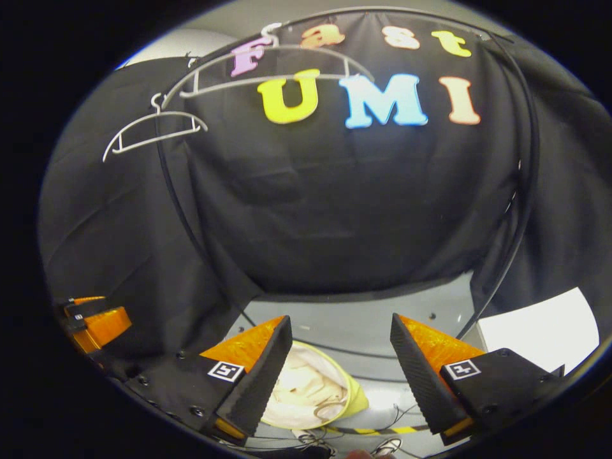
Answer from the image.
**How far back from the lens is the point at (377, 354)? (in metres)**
0.87

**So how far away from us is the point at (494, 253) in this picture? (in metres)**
0.78

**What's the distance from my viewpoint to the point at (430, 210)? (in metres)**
0.84

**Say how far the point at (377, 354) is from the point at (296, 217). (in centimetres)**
95

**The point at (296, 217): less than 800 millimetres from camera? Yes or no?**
no

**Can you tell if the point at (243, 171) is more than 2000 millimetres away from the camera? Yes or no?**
no

